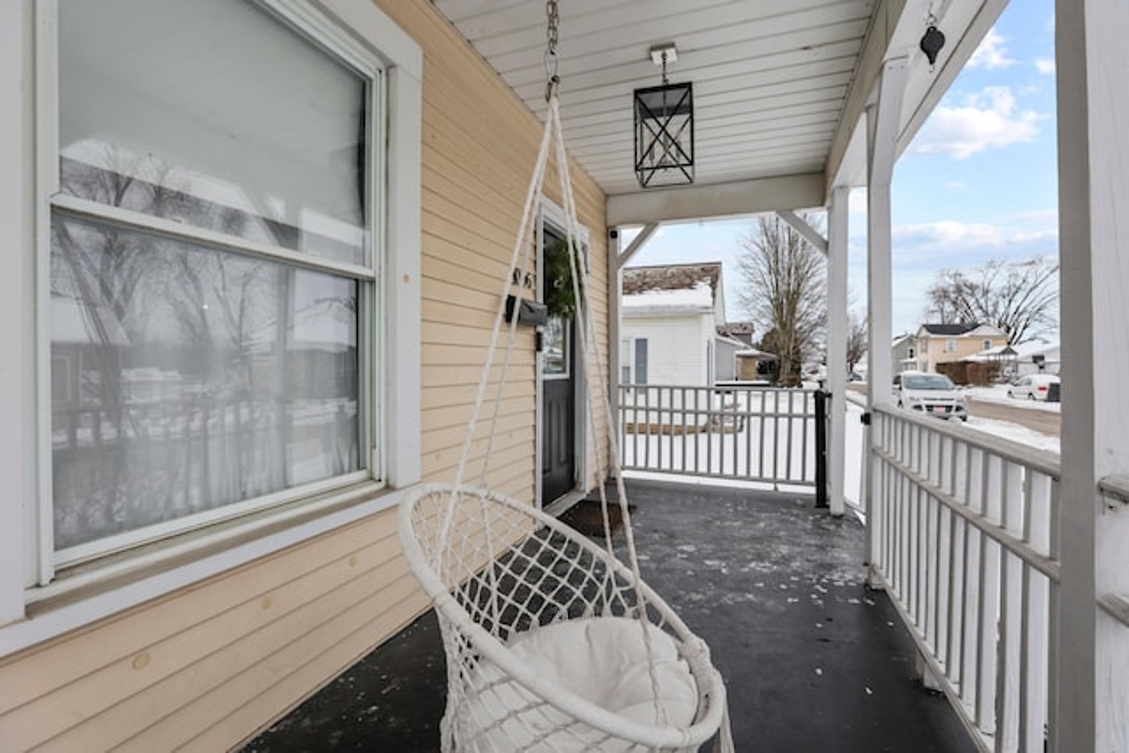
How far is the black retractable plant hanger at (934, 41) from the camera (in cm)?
193.9
